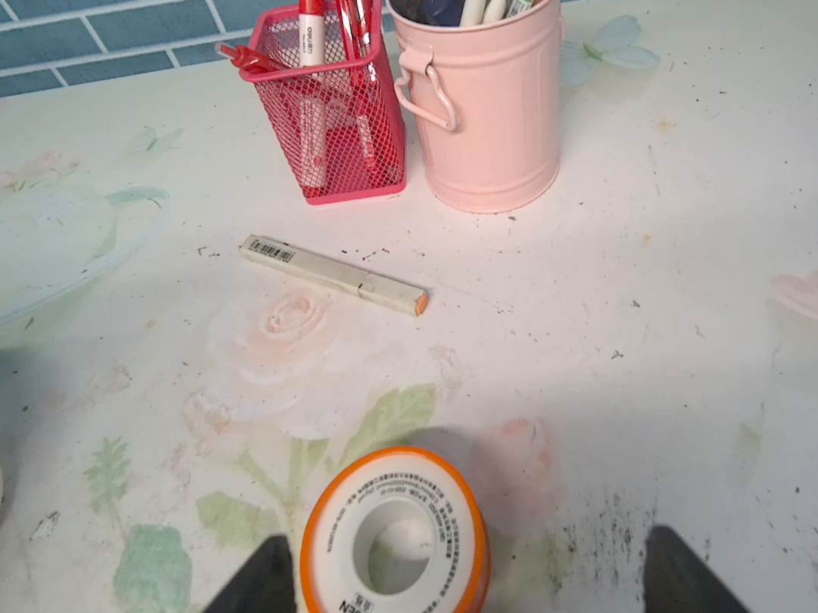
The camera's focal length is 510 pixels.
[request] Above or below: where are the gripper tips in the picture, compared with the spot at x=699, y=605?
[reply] The gripper tips appear above the spot at x=699, y=605 in the picture.
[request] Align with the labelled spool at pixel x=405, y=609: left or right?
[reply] left
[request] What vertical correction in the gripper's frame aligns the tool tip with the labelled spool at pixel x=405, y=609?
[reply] Shift 0.102 metres down.
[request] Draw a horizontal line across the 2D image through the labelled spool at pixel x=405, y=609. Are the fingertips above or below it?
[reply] The fingertips appear above the labelled spool at pixel x=405, y=609 in the 2D image.
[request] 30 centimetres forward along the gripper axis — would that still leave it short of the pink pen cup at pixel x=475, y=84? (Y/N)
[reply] N
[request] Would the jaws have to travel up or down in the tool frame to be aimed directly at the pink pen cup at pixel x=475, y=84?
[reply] You'd move up.
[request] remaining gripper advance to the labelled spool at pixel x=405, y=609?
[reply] I'd say 0.050 metres.
